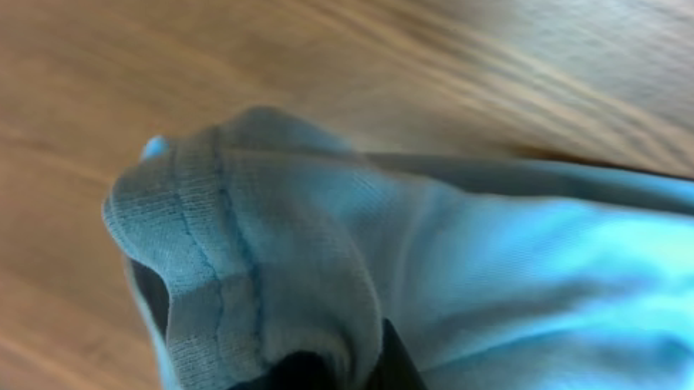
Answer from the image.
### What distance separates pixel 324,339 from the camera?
83mm

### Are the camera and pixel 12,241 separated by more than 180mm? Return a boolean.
true

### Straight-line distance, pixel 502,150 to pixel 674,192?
81mm

